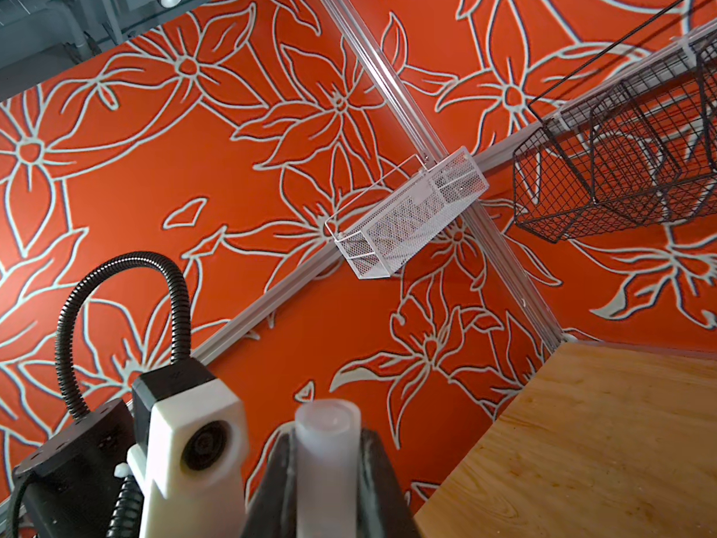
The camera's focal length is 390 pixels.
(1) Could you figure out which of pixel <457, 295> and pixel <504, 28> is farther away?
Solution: pixel <457, 295>
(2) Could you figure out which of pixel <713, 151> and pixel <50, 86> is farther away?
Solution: pixel <50, 86>
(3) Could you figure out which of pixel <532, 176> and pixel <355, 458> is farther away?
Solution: pixel <532, 176>
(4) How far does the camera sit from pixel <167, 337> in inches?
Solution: 25.6 inches
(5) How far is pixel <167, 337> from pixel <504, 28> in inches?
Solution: 27.6 inches
